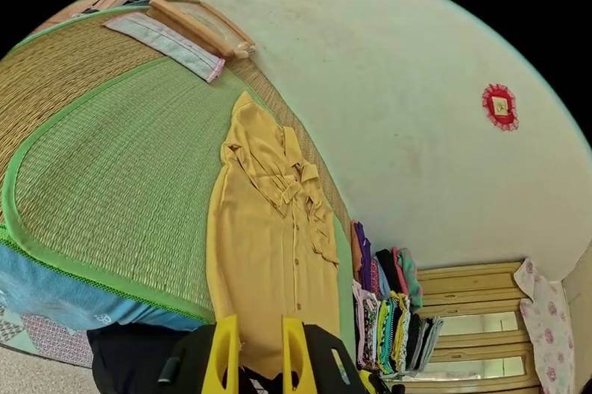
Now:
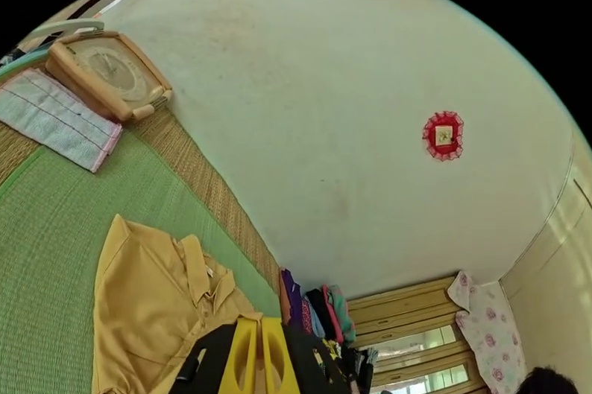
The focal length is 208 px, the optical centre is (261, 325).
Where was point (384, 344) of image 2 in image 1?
[449, 319]
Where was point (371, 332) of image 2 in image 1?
[437, 305]
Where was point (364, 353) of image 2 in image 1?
[430, 321]
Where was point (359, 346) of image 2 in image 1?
[425, 314]
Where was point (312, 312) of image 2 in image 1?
[380, 272]
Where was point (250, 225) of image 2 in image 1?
[327, 171]
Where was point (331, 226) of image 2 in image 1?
[404, 182]
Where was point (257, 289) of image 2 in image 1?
[334, 226]
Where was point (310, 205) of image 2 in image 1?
[384, 158]
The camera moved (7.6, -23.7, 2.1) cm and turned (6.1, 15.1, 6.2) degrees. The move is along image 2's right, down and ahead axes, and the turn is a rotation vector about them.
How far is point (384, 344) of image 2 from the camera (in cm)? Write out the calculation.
In image 1: (449, 319)
Lens distortion: too large to triangulate
Depth by eye ~ 194.8 cm
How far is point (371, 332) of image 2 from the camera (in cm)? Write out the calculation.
In image 1: (437, 305)
Lens distortion: too large to triangulate
Depth by eye ~ 200.1 cm
